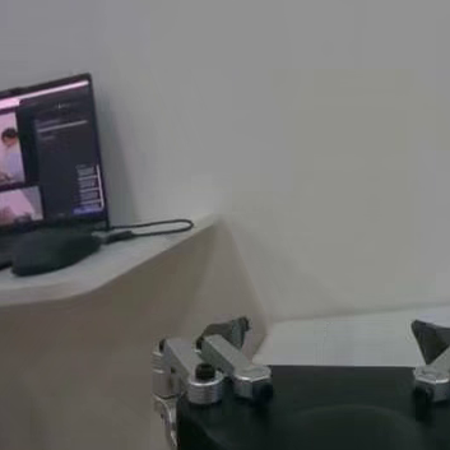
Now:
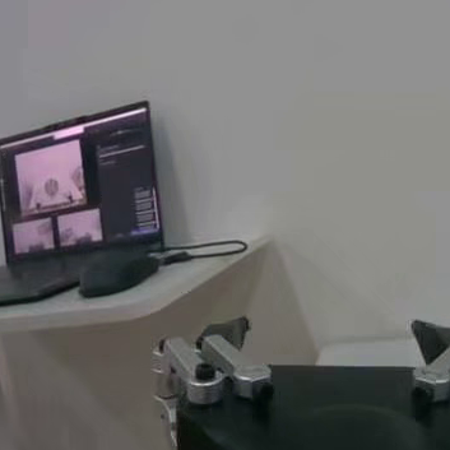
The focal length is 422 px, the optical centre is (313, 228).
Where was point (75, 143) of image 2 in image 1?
[11, 116]
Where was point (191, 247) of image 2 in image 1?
[137, 226]
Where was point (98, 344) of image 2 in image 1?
[42, 327]
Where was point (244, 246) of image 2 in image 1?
[190, 225]
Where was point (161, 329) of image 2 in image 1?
[108, 310]
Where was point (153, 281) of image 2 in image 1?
[94, 259]
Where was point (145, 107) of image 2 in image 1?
[88, 80]
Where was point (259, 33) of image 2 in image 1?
[207, 7]
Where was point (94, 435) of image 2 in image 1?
[40, 419]
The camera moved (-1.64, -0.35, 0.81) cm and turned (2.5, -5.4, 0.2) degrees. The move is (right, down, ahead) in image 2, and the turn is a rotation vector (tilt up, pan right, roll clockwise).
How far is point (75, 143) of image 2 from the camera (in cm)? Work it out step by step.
In image 1: (11, 116)
Lens distortion: too large to triangulate
Estimated depth ≈ 76.3 cm
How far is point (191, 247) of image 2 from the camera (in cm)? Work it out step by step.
In image 1: (137, 226)
Lens distortion: small
Corrected for the turn = (137, 226) rotated by (-2.5, 5.4, -0.2) degrees = (182, 245)
Disparity in x = 182 - 191 = -9 px, too small to triangulate
Estimated depth ≈ 63.9 cm
